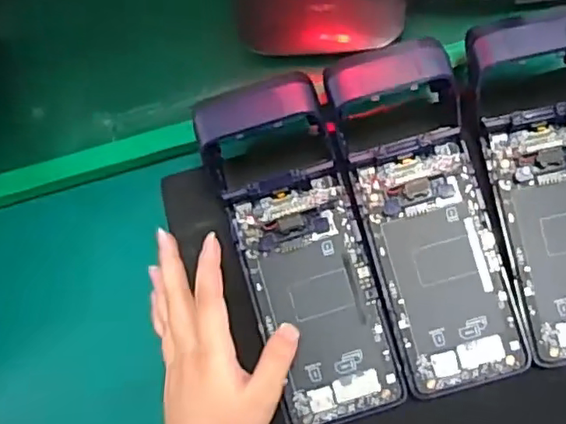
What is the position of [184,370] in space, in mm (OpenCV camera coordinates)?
(-58, 95, 353)

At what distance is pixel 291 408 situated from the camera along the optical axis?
366mm

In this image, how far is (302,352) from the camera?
375mm

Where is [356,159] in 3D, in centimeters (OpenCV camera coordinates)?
(5.0, -3.3, 39.7)

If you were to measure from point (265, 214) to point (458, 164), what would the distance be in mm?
133

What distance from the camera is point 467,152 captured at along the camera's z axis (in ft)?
1.28

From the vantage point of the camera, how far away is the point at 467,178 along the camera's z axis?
1.269 feet

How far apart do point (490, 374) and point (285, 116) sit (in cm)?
20.9

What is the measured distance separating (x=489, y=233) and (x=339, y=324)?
0.379 ft

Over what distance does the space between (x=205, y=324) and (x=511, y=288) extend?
19.3 cm

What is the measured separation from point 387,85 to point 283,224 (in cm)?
11.0

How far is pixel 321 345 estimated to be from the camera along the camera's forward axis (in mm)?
374

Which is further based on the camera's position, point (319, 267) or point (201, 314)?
point (319, 267)

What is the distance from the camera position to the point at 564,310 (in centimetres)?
34.9

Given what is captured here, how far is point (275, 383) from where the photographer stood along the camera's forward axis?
0.34 meters

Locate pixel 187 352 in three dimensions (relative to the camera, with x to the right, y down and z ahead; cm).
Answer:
(-5.6, 8.4, 35.5)

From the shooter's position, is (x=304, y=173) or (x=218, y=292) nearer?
(x=218, y=292)

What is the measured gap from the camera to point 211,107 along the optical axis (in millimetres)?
398

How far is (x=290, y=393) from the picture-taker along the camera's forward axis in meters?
0.37

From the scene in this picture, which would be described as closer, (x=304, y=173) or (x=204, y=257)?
(x=204, y=257)

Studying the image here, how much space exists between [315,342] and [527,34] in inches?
9.26
